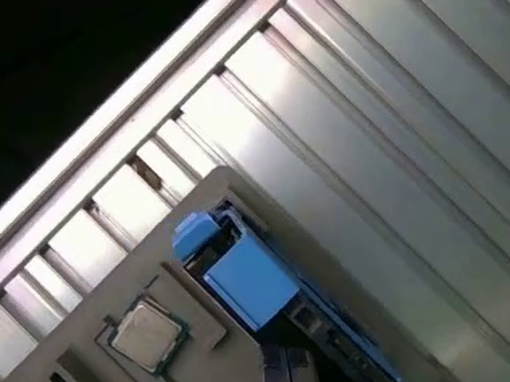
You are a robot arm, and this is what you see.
> the processor chip, width
A. 129 mm
B. 69 mm
C. 36 mm
C
